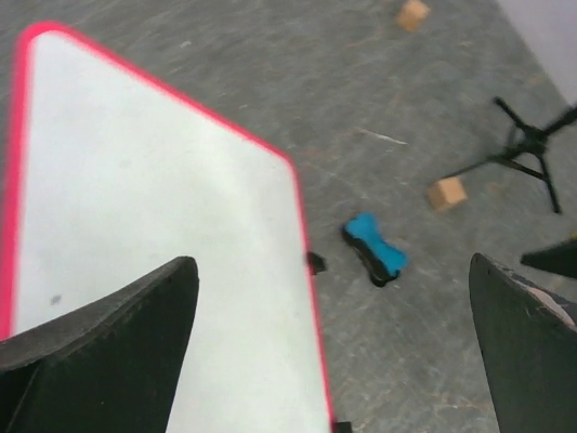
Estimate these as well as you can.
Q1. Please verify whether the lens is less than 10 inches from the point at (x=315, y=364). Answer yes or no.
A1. No

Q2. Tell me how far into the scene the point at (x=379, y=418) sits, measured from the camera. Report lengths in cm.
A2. 45.0 centimetres

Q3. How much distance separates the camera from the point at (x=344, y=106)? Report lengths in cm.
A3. 57.2 centimetres

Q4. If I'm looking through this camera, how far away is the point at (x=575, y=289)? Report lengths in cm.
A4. 57.2 centimetres

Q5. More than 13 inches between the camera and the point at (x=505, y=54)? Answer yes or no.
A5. Yes

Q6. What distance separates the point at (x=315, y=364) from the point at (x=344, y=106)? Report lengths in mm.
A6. 311 millimetres

